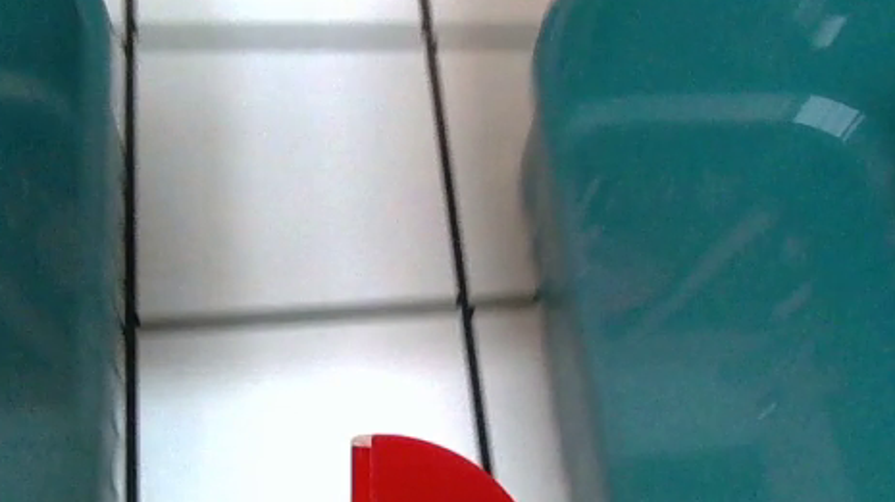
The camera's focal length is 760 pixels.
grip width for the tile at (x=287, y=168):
9 centimetres
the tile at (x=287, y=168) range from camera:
24 centimetres
